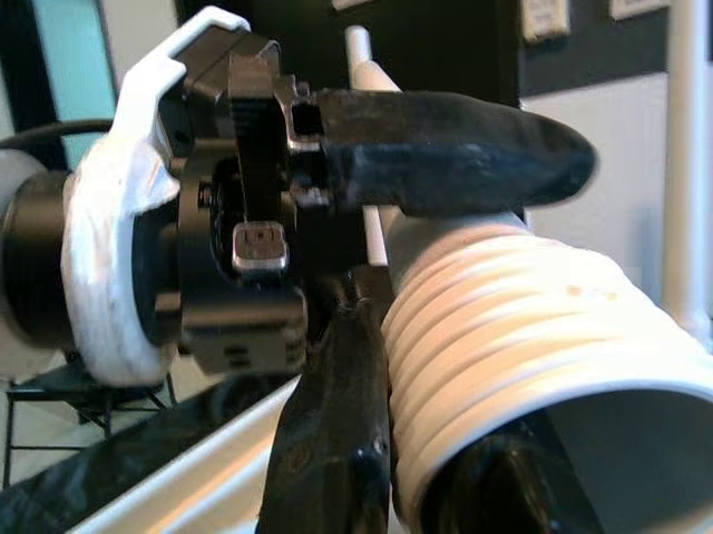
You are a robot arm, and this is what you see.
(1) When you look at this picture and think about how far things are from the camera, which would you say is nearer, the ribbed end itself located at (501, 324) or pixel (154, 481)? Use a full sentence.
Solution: From the camera's viewpoint, the closer of the ribbed end itself located at (501, 324) and pixel (154, 481) is the ribbed end itself located at (501, 324).
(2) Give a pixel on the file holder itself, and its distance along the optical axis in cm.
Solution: No file holder itself in view, so I can't say.
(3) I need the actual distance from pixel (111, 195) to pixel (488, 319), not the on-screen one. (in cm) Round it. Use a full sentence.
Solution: Between pixel (111, 195) and pixel (488, 319), the distance is 7cm.
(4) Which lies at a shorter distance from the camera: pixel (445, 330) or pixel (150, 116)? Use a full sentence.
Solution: From the camera's viewpoint, the closer of pixel (445, 330) and pixel (150, 116) is pixel (445, 330).
